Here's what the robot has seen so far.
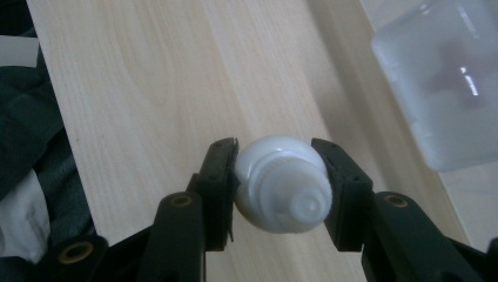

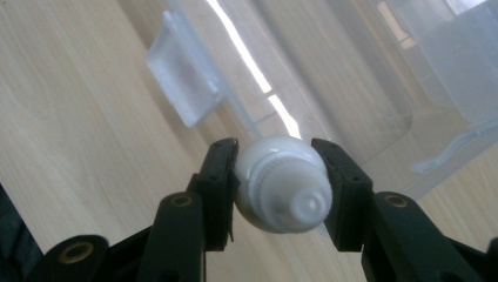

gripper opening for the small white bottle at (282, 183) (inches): 1.1
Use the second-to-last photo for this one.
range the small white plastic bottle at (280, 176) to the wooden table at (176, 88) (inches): 4.5
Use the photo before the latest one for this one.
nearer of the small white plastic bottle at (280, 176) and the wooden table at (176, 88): small white plastic bottle
